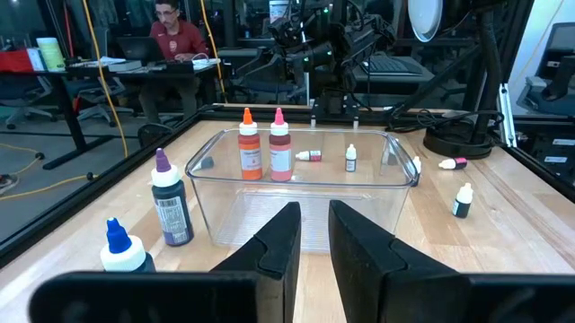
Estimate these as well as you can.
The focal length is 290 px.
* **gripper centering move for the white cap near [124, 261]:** Left by 13 centimetres, then down by 8 centimetres.
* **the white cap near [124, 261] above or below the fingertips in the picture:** Below.
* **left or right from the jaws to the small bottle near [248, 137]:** Left.
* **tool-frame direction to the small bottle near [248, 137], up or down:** Down.
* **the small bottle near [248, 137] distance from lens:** 46 centimetres.
